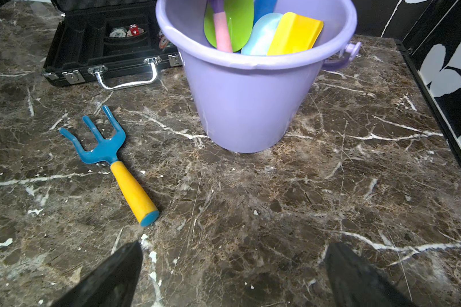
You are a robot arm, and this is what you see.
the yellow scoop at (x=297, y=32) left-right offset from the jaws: right by 3 inches
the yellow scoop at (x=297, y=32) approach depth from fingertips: 9 inches
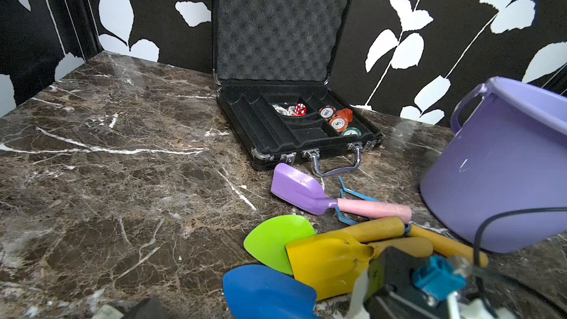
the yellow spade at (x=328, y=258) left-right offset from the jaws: right by 3 inches
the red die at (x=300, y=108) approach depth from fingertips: 16 inches
